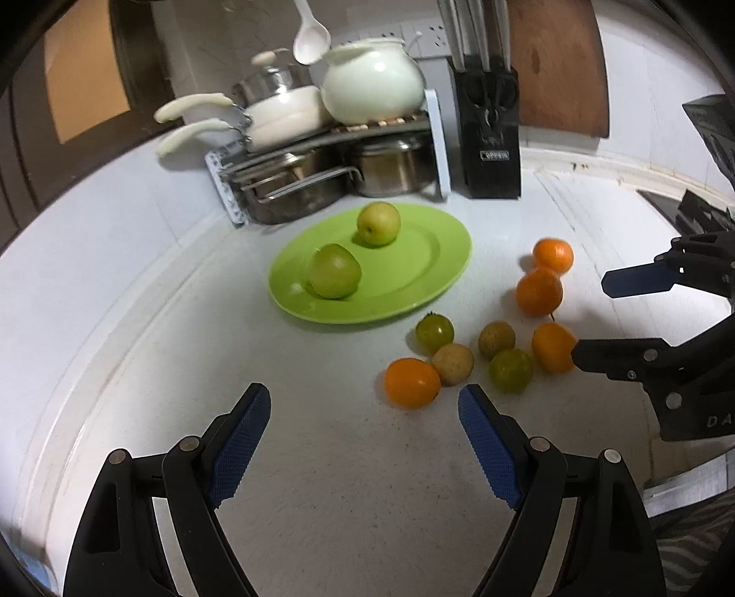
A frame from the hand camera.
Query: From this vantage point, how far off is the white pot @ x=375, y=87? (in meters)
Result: 0.281 meters
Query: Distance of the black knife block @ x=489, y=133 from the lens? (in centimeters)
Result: 30.7 centimeters
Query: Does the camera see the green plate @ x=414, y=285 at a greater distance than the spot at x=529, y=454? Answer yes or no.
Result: yes
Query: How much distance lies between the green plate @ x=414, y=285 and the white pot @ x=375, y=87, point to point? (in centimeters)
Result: 27.1 centimeters
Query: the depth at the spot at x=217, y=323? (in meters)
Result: 0.297 meters
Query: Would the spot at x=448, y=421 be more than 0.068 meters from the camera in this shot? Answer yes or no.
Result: yes
